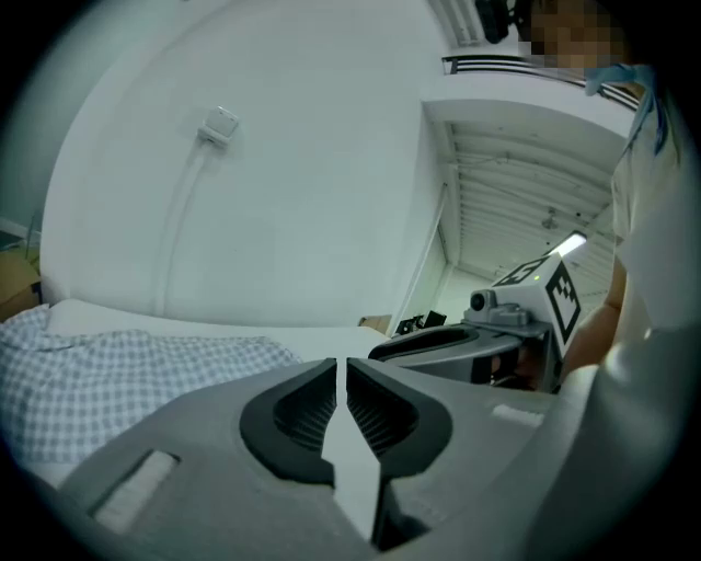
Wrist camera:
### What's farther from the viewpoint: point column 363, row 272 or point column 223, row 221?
point column 363, row 272

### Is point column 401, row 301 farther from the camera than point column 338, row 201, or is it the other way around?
point column 401, row 301

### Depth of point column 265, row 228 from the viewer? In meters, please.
0.484

